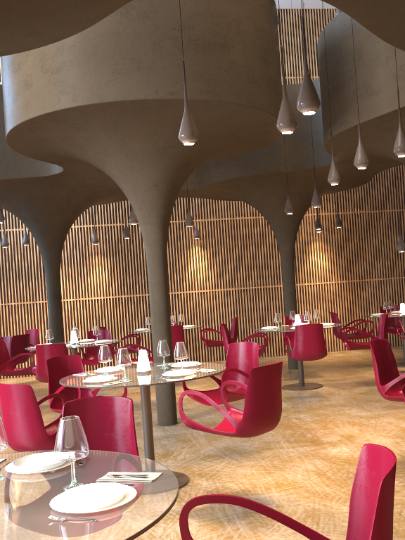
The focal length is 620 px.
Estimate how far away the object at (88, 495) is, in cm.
242.5
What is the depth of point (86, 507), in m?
2.418
